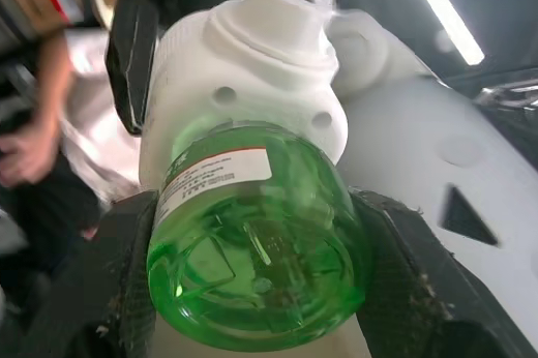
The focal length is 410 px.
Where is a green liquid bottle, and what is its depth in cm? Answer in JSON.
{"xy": [261, 261], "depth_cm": 7.4}
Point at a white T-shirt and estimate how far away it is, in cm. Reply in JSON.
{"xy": [102, 162], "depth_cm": 97.6}
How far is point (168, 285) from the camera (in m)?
0.077
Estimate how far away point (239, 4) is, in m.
0.095
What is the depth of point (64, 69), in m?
0.908
